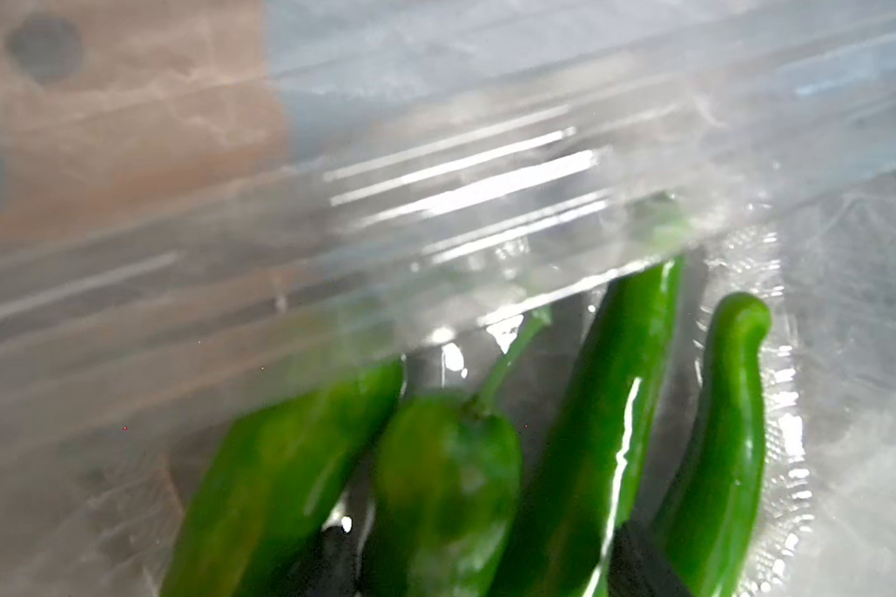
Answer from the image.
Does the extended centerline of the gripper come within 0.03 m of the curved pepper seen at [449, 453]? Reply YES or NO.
YES
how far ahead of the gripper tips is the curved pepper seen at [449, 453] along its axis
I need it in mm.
6 mm
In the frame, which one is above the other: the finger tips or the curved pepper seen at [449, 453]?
the curved pepper seen at [449, 453]
